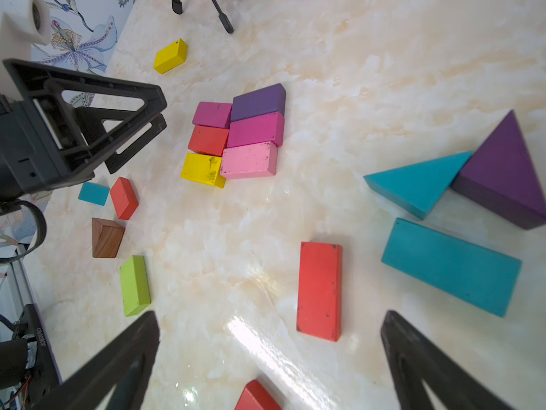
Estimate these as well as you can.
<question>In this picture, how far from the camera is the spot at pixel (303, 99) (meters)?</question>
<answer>Around 0.229 m</answer>
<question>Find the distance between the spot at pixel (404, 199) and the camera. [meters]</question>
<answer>Around 0.140 m</answer>
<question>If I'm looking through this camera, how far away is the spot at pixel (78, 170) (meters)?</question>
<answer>Around 0.132 m</answer>
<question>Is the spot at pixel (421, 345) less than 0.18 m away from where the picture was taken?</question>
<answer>Yes</answer>
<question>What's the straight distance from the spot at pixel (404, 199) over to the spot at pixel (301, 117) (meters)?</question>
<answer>Around 0.127 m</answer>
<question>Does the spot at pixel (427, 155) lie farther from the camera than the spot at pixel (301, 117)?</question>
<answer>No</answer>
